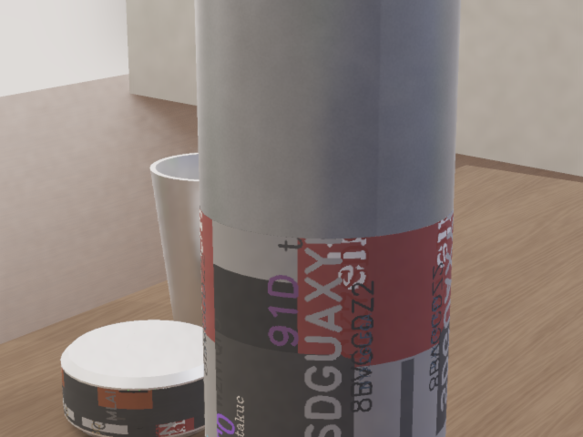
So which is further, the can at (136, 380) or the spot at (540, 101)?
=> The spot at (540, 101).
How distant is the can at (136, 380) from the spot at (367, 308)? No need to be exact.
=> 216 millimetres.
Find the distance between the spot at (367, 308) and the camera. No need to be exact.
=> 375 millimetres.
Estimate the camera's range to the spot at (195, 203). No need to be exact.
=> 670 millimetres.
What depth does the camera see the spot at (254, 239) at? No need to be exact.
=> 374 millimetres.
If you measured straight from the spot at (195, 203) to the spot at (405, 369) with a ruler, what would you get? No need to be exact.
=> 303 millimetres.
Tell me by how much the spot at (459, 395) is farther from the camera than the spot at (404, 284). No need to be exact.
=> 246 millimetres.
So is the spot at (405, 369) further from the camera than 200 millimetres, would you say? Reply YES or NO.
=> YES.
